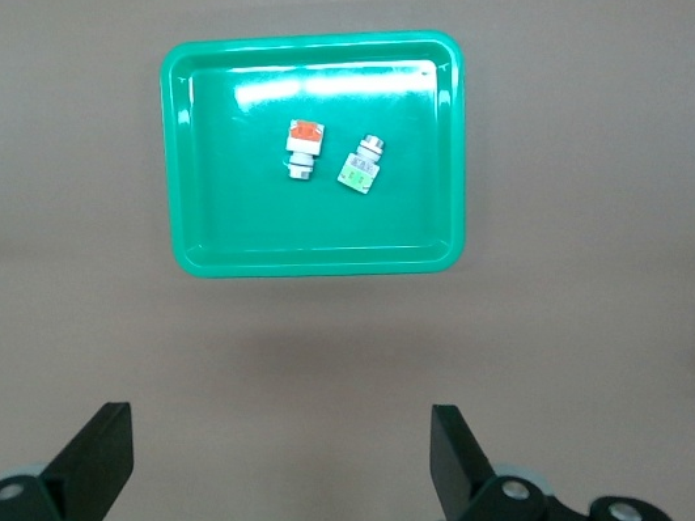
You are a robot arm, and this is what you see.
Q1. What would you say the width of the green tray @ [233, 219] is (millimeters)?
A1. My estimate is 332 mm.

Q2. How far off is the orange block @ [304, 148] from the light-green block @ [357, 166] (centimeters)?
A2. I'd say 6.2 cm.

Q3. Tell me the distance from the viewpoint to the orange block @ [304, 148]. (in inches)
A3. 21.8 in from the camera.

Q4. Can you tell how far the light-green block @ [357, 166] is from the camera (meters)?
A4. The light-green block @ [357, 166] sits about 0.557 m away.

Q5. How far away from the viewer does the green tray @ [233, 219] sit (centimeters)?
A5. That's 60.1 cm.

